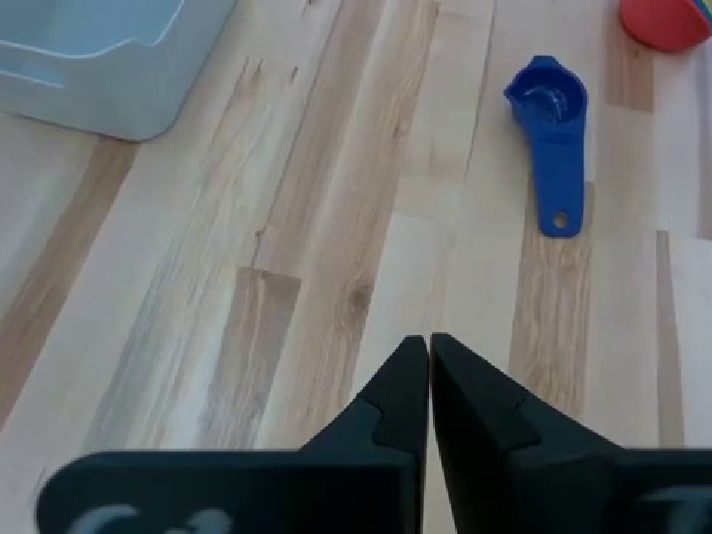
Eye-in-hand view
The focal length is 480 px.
Prompt: Under 5 inches from the camera, the point at [424, 508]? Yes or no?
Response: No.

Prompt: Camera distance of the point at [273, 278], in inches?
Response: 11.6 inches.

Prompt: Report the depth value at the point at [63, 120]. (in inches)
Response: Somewhere near 12.8 inches.

